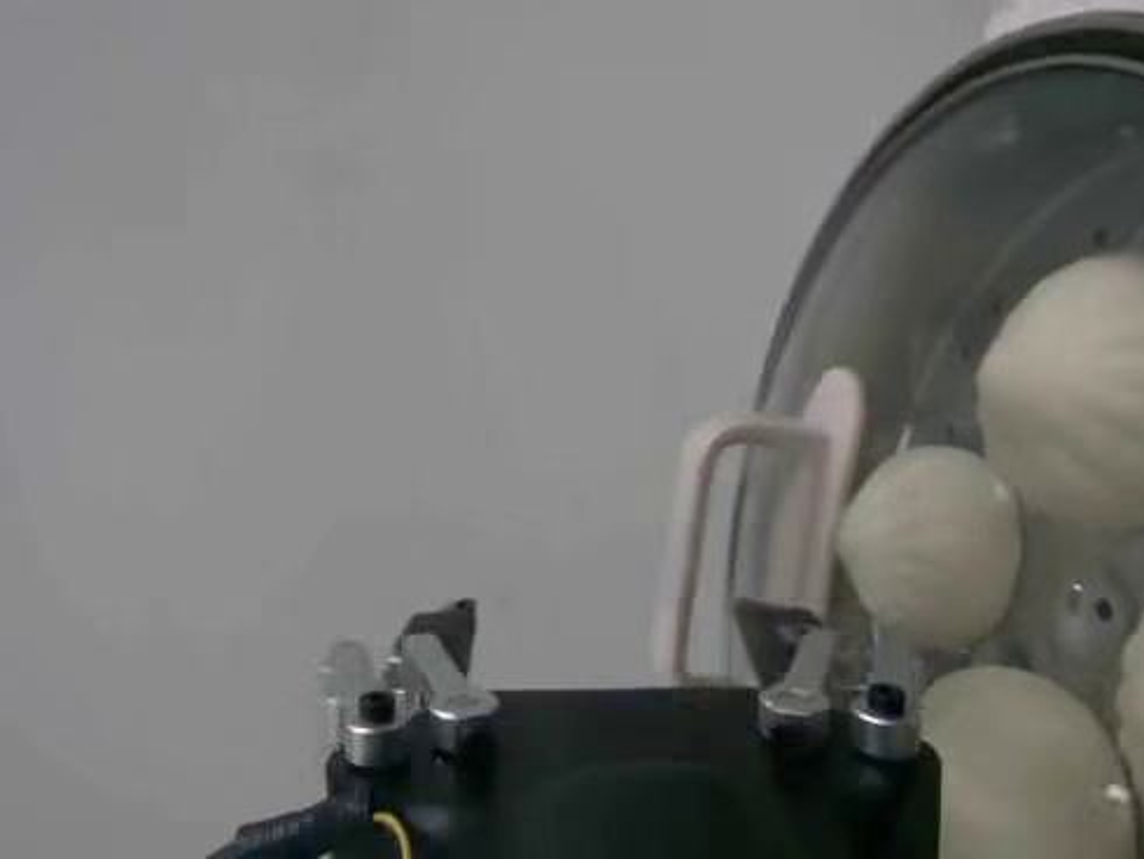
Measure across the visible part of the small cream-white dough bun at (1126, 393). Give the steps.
True size ~ 7.1 cm
Edge pixels: (1126, 255), (1126, 524)
Size in the image = 524 - 255 = 269 px
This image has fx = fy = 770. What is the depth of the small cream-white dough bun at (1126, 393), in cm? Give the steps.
Distance = focal length * true size / size in the image = 770 * 7.1 / 269 = 20.3 cm
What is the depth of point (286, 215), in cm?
49.8
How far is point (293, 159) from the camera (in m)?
0.497
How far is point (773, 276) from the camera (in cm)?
51.6
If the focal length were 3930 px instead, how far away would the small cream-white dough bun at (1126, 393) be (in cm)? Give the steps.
Distance = focal length * true size / size in the image = 3930 * 7.1 / 269 = 103.7 cm
